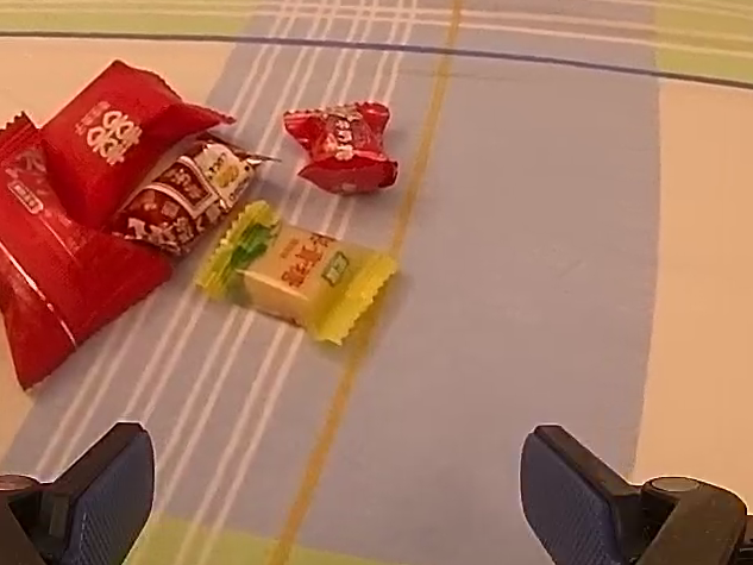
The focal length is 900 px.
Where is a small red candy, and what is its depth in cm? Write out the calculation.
Position in the image: (340, 139)
Edges: (335, 107), (347, 192)
Size in the image = √((347 − 335)² + (192 − 107)²) = 86 px
True size ≈ 2.5 cm
Distance from the camera = focal length × true size / size in the image = 900 × 2.5 / 86 = 26.2 cm
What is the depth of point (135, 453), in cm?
11.9
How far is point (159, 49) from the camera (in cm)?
31.4
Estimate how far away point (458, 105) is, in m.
0.275
